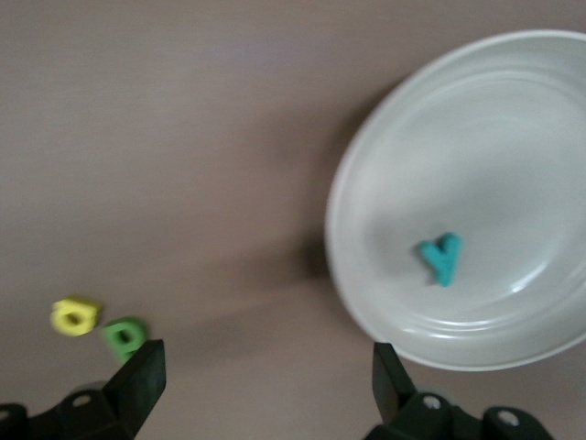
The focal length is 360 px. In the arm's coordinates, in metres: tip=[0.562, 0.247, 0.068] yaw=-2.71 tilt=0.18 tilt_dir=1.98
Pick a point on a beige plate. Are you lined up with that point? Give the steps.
Beige plate: pixel (385, 148)
Going straight down, the gripper lands at: (278, 279)
Offset right in the image ≈ 0.064 m
Offset up in the image ≈ 0.085 m
Image right, in the arm's axes = (cos(yaw), sin(yaw)) = (cos(-2.71), sin(-2.71)) = (-0.908, -0.418)
Image up, in the arm's axes = (-sin(yaw), cos(yaw)) = (0.418, -0.908)
Move = offset right * image right + offset up * image up = 0.064 * (-0.908, -0.418) + 0.085 * (0.418, -0.908) = (-0.023, -0.104) m
New position = tip + move = (0.562, 0.247) + (-0.023, -0.104) = (0.539, 0.143) m
Length of the move = sqrt((-0.023)^2 + (-0.104)^2) = 0.107 m
Lined up (within 0.02 m)? 0.107 >= 0.02, so no
